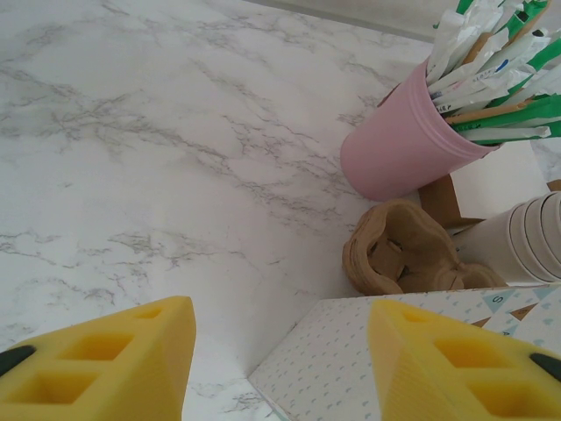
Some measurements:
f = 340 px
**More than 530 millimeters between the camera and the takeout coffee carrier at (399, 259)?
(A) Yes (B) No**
B

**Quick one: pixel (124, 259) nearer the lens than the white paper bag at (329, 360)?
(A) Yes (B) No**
B

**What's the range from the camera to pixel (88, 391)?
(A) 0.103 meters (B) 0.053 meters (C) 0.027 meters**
B

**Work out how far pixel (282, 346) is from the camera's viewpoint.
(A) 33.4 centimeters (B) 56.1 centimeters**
A

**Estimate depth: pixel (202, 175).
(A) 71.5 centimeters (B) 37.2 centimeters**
B

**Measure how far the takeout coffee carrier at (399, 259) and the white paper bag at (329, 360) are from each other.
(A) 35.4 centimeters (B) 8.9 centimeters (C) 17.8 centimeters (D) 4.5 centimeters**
C

